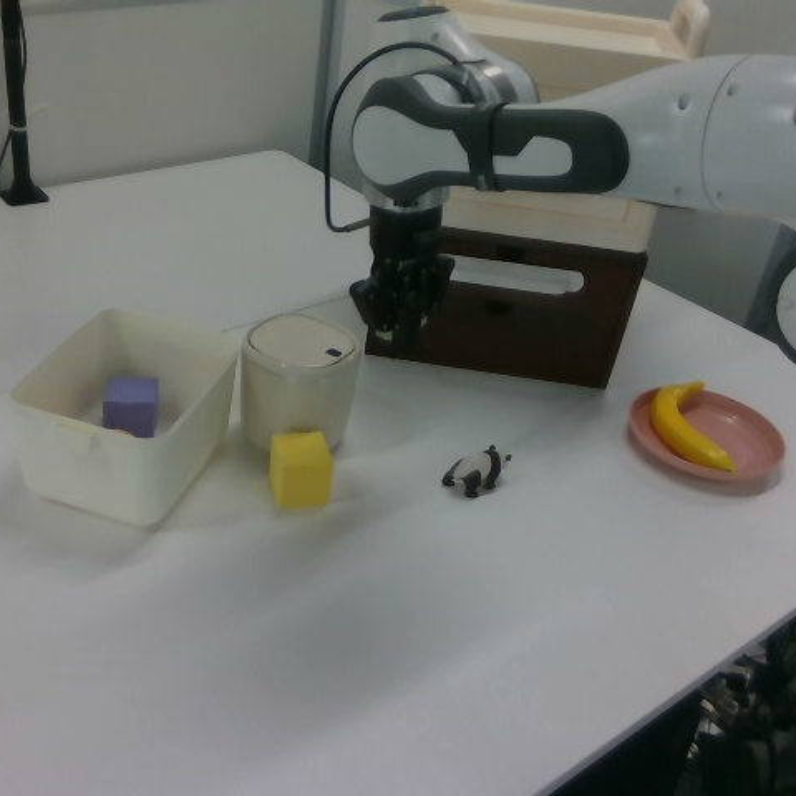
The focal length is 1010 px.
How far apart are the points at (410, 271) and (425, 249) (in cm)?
4.3
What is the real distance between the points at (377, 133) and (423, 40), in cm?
13.0
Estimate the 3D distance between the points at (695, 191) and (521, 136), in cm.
13.0
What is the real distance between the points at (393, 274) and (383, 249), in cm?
3.2
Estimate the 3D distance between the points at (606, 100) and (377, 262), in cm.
35.4
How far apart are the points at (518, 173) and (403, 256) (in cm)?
26.2
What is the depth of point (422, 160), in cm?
81.5
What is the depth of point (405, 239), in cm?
100.6
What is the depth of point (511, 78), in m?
0.871
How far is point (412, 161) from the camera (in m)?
0.821
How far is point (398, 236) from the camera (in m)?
1.005
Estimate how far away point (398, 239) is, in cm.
100.7
